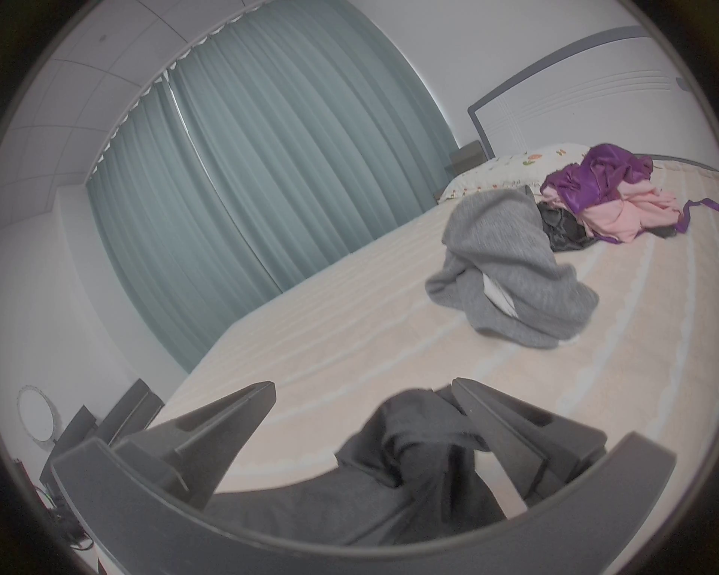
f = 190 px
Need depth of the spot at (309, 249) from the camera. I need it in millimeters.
1328 millimeters.
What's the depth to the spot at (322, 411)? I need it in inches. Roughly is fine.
8 inches.
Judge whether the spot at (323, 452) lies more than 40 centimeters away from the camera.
No.
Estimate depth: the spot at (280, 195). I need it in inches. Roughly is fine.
47 inches.
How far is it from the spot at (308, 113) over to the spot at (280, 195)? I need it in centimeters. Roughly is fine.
61 centimeters.
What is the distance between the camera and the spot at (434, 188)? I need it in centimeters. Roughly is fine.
129 centimeters.
